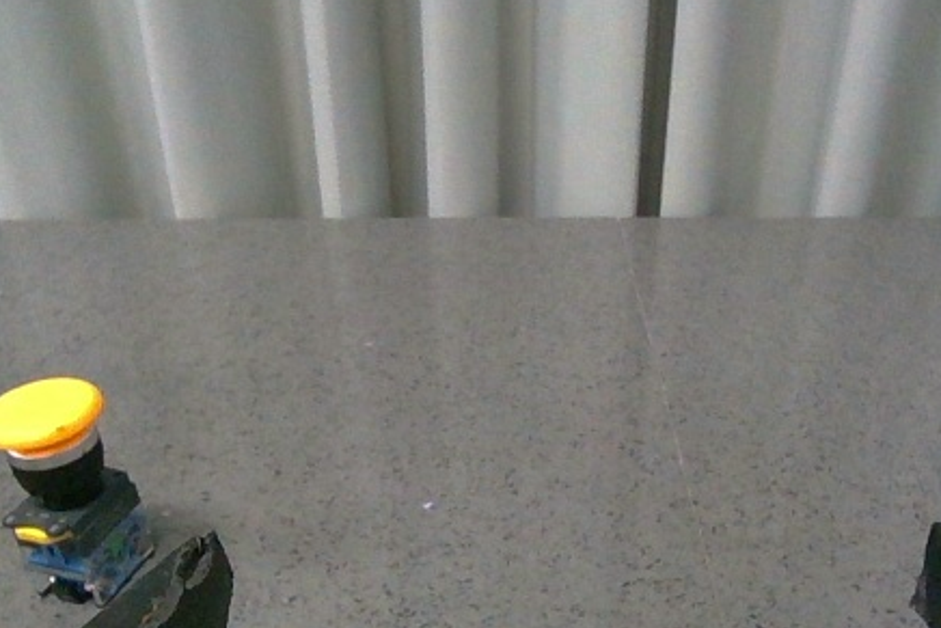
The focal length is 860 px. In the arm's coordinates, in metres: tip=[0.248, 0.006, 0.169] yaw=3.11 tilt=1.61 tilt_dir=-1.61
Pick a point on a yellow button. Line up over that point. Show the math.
Yellow button: at (35, 419)
Going straight down, the gripper lands: below the picture
Gap right in the picture ≈ -0.157 m
Gap up in the picture ≈ 0.164 m
Picture right, in the arm's axes = (cos(yaw), sin(yaw)) = (cos(3.11), sin(3.11)) = (-1.000, 0.032)
Picture up, in the arm's axes = (-sin(yaw), cos(yaw)) = (-0.032, -1.000)
Move = gap right × picture right + gap up × picture up = -0.157 × (-1.000, 0.032) + 0.164 × (-0.032, -1.000) = (0.152, -0.169) m
Target = tip + move = (0.248, 0.006) + (0.152, -0.169) = (0.400, -0.163) m
Length of the move = √(0.152² + (-0.169)²) = 0.227 m
Already lined up (within 0.02 m)? 0.227 ≥ 0.02, so no
